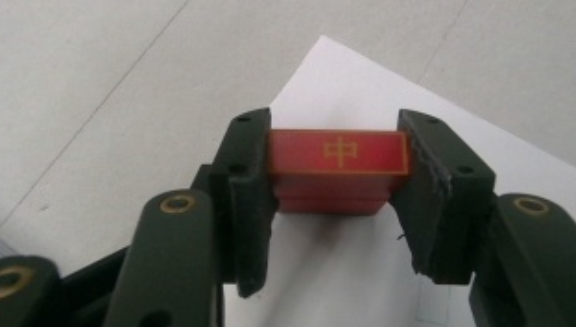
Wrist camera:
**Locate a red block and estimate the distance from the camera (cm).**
<336, 165>, 10.0 centimetres

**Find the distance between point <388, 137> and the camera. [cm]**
10.3 centimetres

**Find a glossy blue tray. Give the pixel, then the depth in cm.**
I don't see the glossy blue tray anywhere in the frame.

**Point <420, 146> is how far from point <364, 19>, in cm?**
7.7 centimetres

